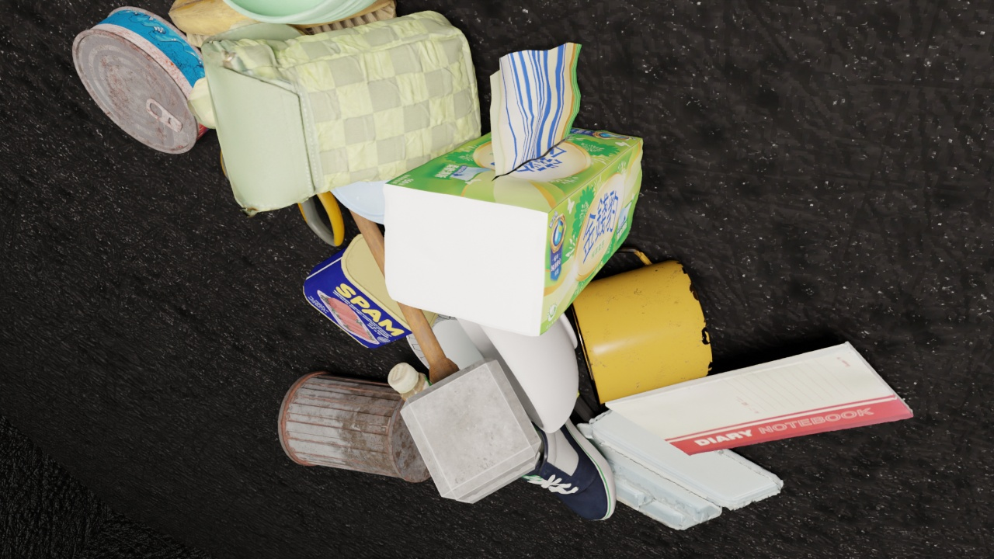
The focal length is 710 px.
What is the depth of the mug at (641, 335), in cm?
57.3
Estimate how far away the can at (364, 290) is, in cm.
73.3
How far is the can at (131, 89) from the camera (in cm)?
66.8
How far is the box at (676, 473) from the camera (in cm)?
79.7
